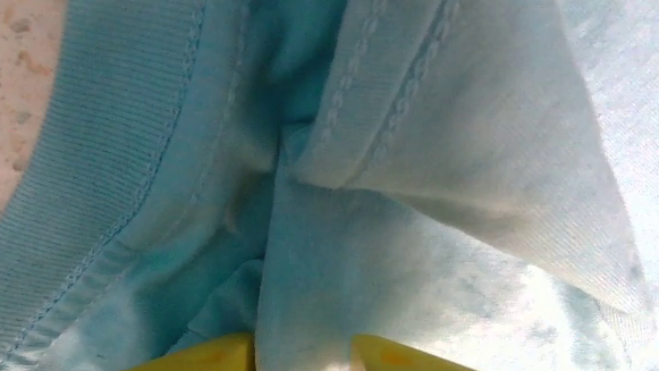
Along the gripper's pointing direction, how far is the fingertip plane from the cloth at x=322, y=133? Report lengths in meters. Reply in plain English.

Along where the gripper points, the separation between its tips and the cloth at x=322, y=133 is 0.016 m.

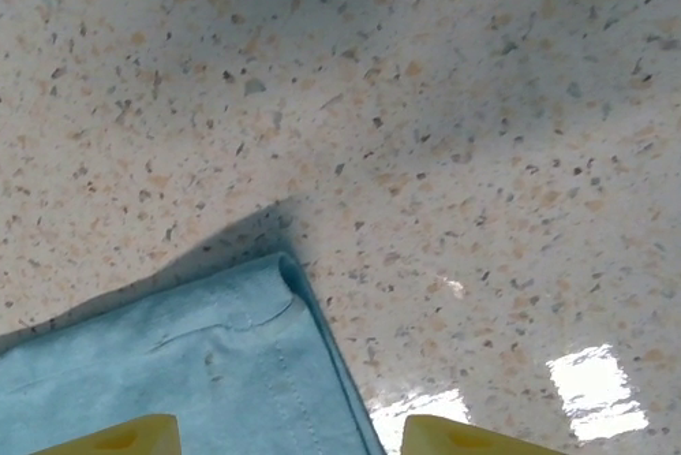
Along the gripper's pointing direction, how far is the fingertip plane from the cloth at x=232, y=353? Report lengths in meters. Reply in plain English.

Along where the gripper points, the separation between its tips and the cloth at x=232, y=353 is 0.058 m.

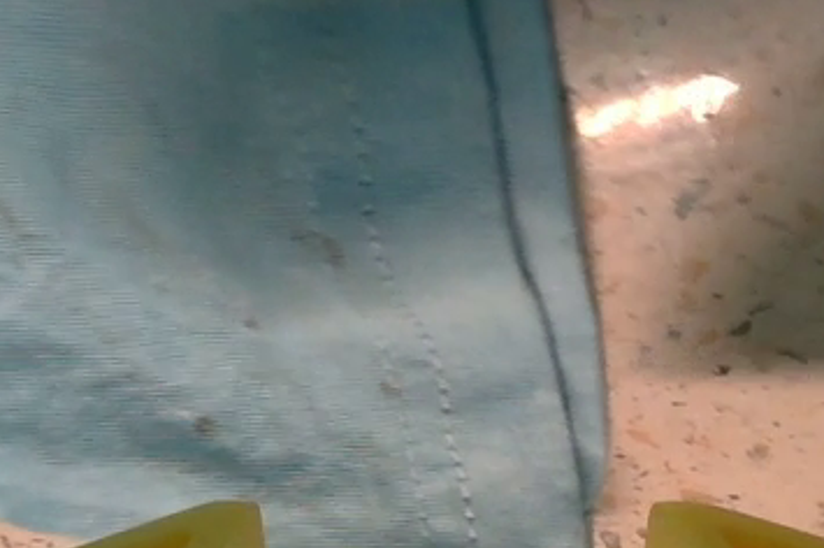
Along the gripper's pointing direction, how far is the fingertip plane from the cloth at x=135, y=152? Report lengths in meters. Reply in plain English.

Along where the gripper points, the separation between its tips and the cloth at x=135, y=152 is 0.026 m.

